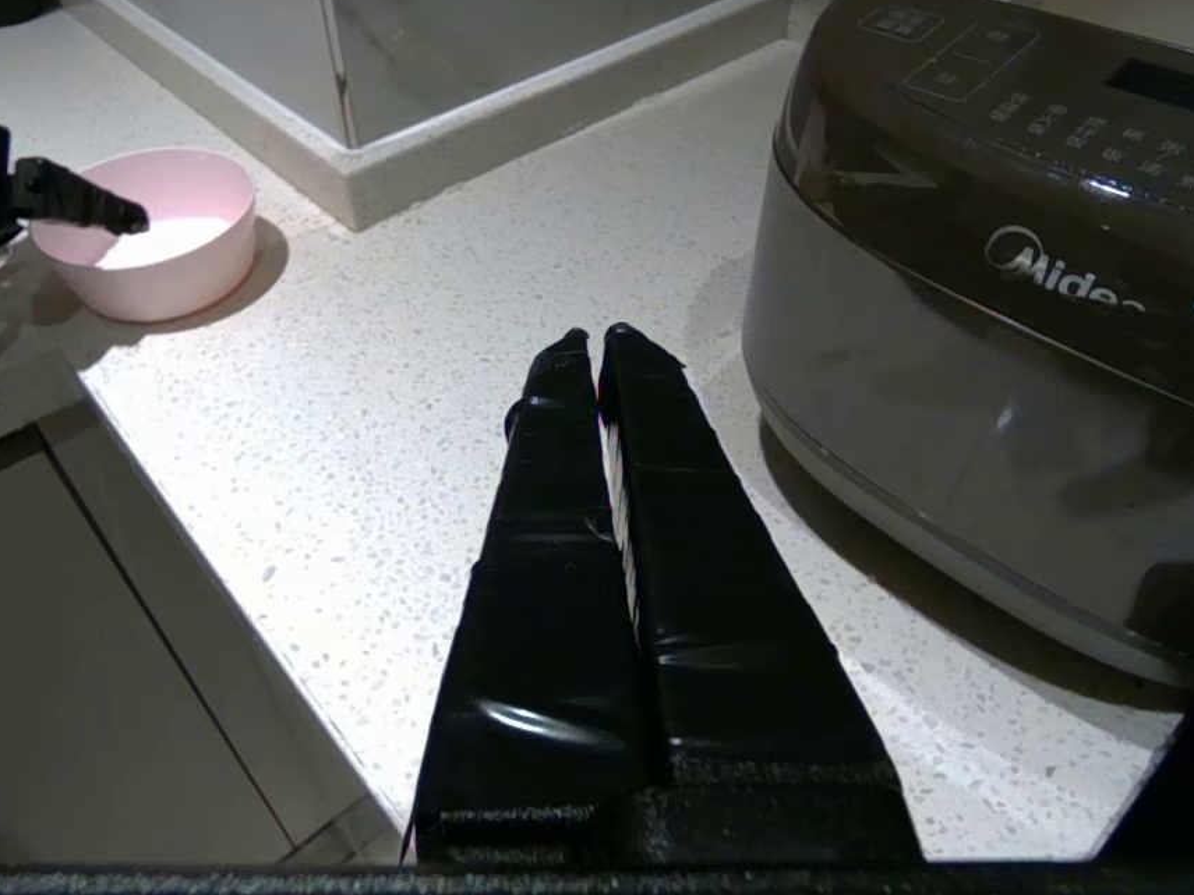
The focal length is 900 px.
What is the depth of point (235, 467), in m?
0.402
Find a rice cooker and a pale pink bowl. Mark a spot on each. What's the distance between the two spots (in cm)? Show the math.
Rice cooker: at (1085, 326), depth ≈ 22.0 cm
Pale pink bowl: at (187, 183), depth ≈ 51.4 cm
Offset across the image ≈ 35.3 cm
Depth offset = 51.4 − 22.0 = 29.4 cm
Total distance = √(offset across the image² + depth offset²) = √(35.3² + 29.4²) = 45.9 cm
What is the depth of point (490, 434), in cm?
41.2
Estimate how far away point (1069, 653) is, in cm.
32.3
